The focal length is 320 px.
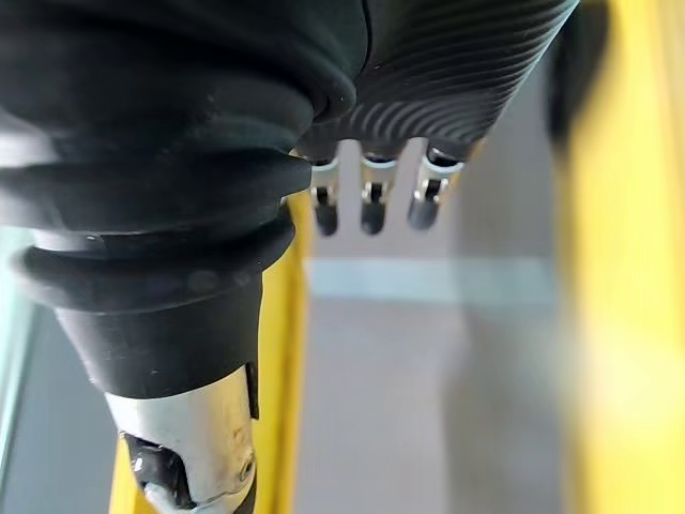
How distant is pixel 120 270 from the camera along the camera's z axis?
5.2 cm

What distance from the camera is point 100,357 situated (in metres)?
0.059

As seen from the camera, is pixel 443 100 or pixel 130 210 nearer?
pixel 130 210

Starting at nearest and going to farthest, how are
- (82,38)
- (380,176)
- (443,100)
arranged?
(82,38), (443,100), (380,176)

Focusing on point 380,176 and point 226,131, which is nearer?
point 226,131

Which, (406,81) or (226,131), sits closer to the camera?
(226,131)

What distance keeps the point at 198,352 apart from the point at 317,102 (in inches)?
2.18

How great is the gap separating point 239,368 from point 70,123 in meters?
0.053

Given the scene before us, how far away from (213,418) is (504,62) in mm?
100

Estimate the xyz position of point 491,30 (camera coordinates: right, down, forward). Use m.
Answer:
(0.031, -0.047, 0.064)

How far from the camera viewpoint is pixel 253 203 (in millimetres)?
60

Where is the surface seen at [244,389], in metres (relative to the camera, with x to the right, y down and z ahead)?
(-0.020, 0.027, 0.074)

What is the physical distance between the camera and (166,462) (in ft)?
0.231

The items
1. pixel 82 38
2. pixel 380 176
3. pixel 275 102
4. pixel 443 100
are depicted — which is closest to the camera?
pixel 82 38

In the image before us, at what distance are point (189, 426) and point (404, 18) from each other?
9.3 cm

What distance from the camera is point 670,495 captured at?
14.4 cm

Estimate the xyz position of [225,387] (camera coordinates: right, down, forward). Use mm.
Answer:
(-24, 26, 72)

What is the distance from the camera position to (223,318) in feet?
0.216

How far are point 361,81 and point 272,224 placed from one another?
0.131ft

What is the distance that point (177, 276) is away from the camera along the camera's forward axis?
55 millimetres

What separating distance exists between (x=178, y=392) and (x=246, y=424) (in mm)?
20

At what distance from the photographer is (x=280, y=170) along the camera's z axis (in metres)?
0.065

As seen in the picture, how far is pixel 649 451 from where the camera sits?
0.158 m
